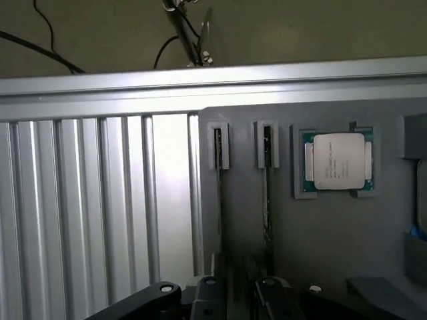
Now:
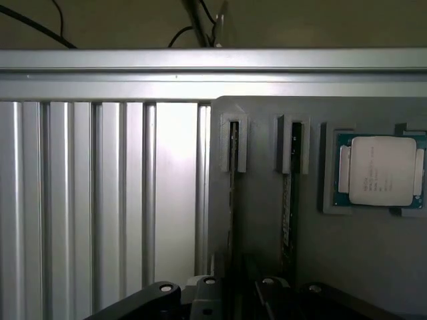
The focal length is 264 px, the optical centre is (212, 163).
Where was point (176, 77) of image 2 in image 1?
[167, 92]
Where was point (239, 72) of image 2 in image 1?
[219, 86]
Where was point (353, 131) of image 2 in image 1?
[315, 130]
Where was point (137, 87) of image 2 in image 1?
[135, 102]
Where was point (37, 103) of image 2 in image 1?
[50, 121]
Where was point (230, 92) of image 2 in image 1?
[213, 103]
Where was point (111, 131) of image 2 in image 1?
[115, 142]
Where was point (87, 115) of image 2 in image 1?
[93, 129]
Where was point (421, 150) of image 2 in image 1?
[369, 143]
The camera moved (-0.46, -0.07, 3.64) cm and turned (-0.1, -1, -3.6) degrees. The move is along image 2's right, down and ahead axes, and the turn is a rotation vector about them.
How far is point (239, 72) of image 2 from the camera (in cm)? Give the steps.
Match in image 1: (219, 86)
Lens distortion: small
With the camera's turn undone = (219, 86) rotated by (0.1, 1, 3.6) degrees = (228, 86)
Parallax in y = 86 − 72 = 14 px
Pixels from centre = 86 − 163 = -77 px
Depth = (focal length × move down − pixels from centre × move ahead) / parallax = (264 × (-0.07) − (-77) × 3.64) / 14 = (-18.48 − (-280.28)) / 14 = 261.8 / 14 = 18.7 cm
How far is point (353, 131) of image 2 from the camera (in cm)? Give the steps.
Match in image 1: (315, 130)
Lens distortion: small
With the camera's turn undone = (315, 130) rotated by (0.1, 1, 3.6) degrees = (322, 136)
Parallax in x = 322 − 353 = -31 px
Pixels from centre = 322 − 212 = 110 px
Depth = (focal length × move right − pixels from centre × move ahead) / parallax = (264 × (-0.46) − 110 × 3.64) / (-31) = (-121.44 − 400.4) / (-31) = -521.84 / (-31) = 16.8 cm
